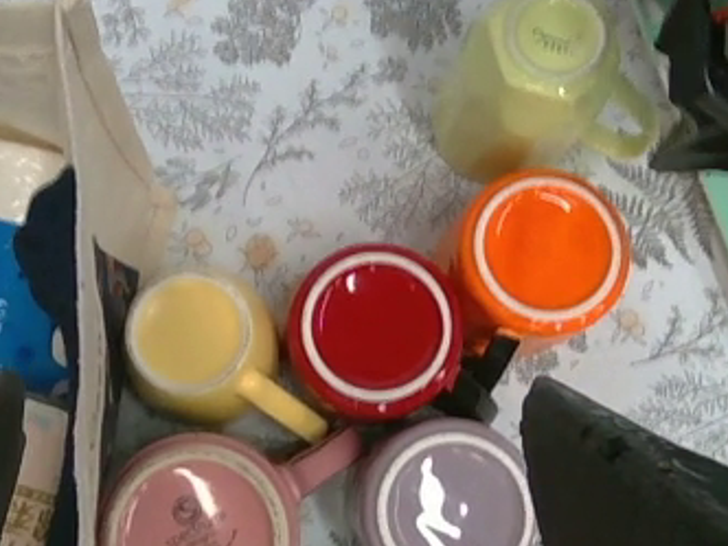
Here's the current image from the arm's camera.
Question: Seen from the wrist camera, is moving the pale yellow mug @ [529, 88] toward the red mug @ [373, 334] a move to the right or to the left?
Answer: left

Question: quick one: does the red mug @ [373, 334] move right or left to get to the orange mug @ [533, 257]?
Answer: right

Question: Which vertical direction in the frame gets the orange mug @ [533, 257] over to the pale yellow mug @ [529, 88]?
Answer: up

